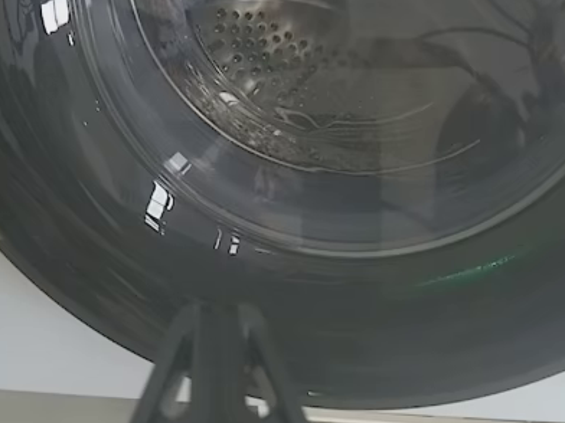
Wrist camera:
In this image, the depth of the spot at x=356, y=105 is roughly 39 centimeters.
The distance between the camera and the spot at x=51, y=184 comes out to 37 centimeters.
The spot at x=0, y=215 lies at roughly 38 centimeters from the camera.
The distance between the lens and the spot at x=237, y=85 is 40 centimeters.
